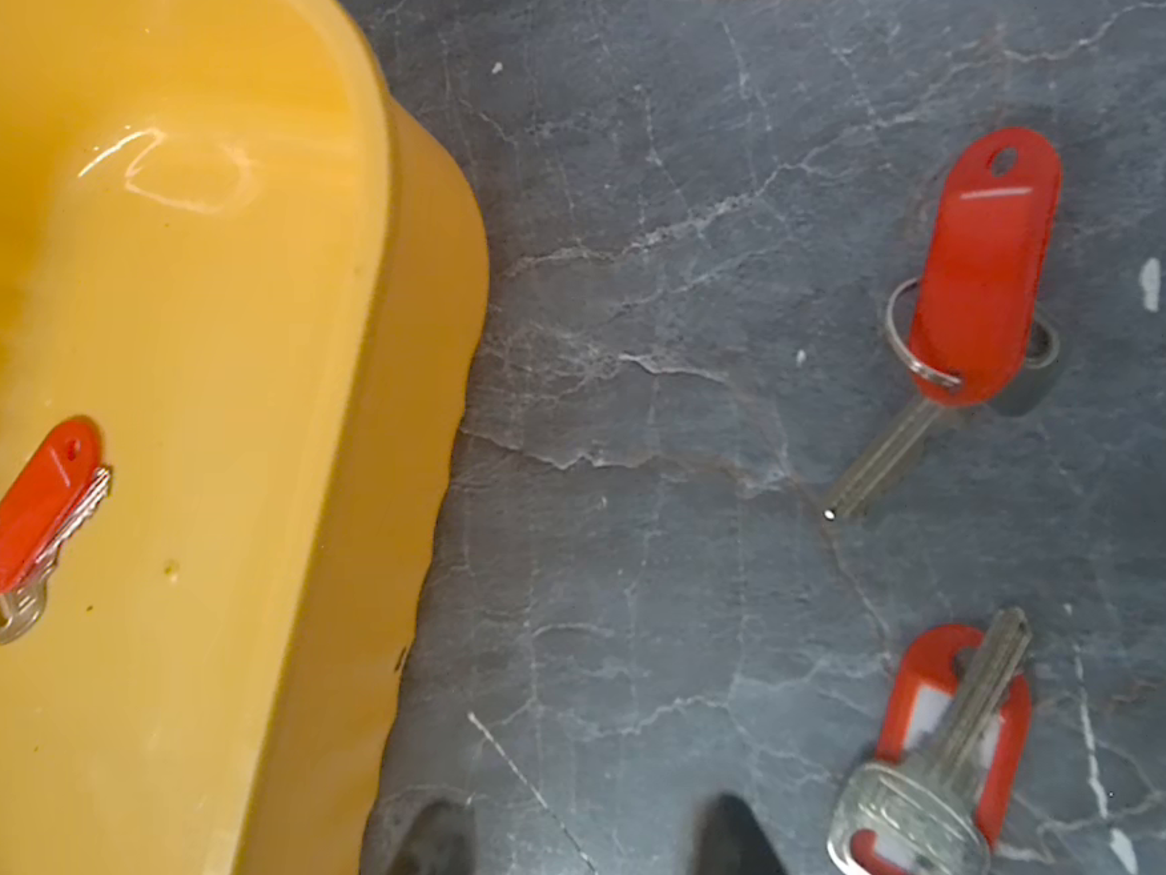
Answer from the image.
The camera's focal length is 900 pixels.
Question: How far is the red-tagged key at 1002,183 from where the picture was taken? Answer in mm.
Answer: 162 millimeters

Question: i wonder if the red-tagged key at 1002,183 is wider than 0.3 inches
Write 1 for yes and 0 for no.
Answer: 1

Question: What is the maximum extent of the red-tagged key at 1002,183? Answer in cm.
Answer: 4.9 centimeters

